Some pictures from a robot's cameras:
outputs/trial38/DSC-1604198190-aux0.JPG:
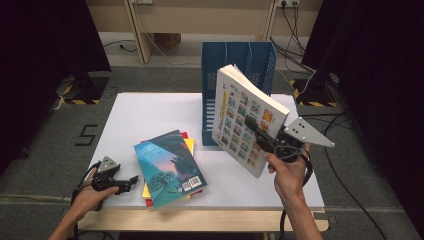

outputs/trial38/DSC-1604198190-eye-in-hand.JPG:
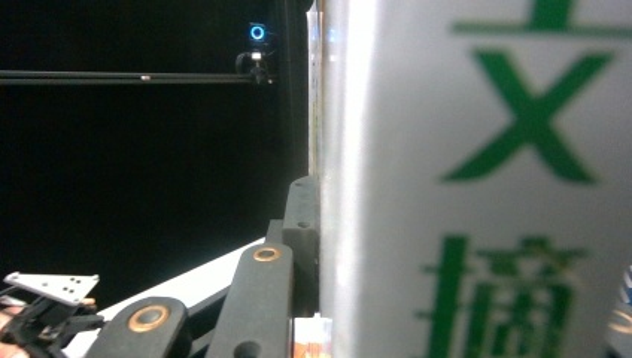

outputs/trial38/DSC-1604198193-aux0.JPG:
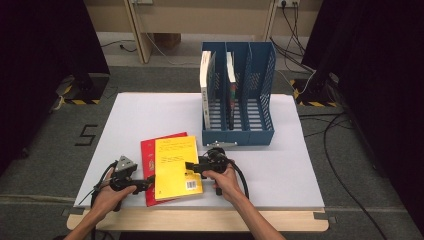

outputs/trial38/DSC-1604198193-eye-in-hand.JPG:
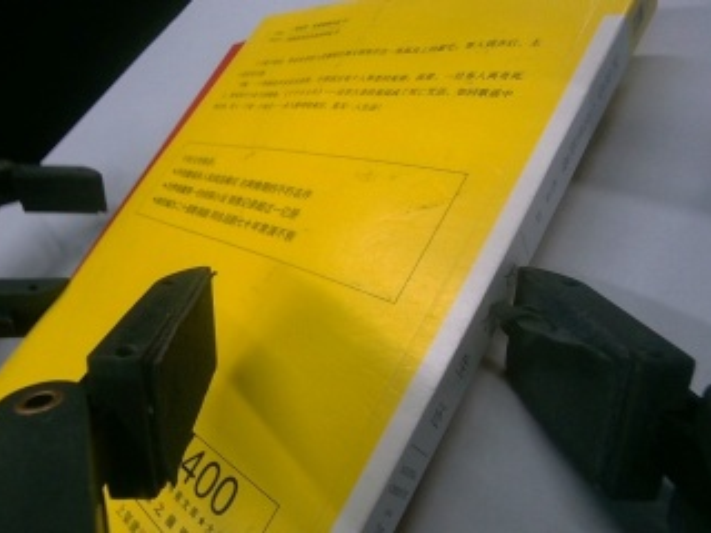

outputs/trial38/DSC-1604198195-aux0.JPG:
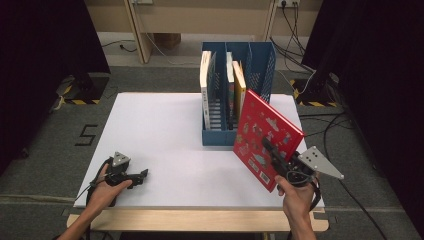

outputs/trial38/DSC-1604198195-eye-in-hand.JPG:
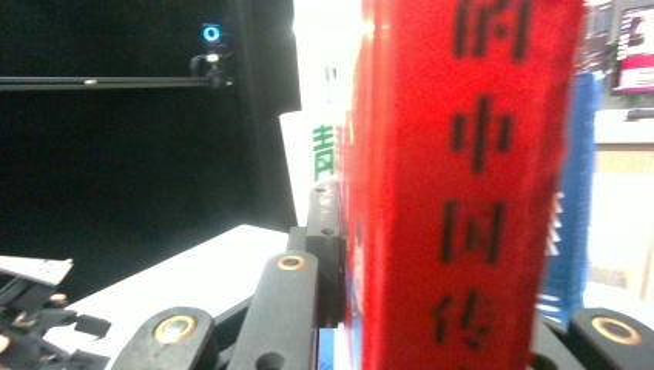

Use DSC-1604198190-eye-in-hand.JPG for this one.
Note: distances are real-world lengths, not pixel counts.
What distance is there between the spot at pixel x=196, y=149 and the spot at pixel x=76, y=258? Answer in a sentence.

I get 22.8 in.

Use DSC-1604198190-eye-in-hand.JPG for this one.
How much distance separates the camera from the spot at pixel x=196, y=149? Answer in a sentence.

The camera is 54.8 in from the spot at pixel x=196, y=149.

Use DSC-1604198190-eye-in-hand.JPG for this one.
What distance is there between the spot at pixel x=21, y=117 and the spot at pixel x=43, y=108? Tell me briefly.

Around 2.4 in.

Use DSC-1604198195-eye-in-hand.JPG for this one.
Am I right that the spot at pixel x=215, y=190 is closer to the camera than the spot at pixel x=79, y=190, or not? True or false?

False.

